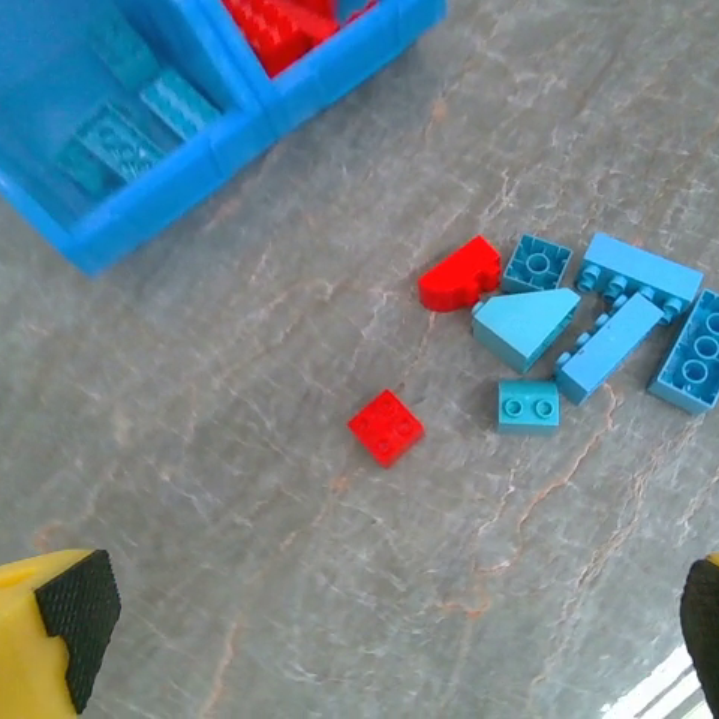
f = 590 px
### Which way must the red lego at (385, 426) move to reach the blue bin at (45, 98), left or right?
Left.

### Which vertical direction in the frame gets the blue bin at (45, 98) over to the red lego at (385, 426)?
Down.

### Is the red lego at (385, 426) more than 0.02 metres wide from edge to edge? Write 1 for yes and 0 for no.
1

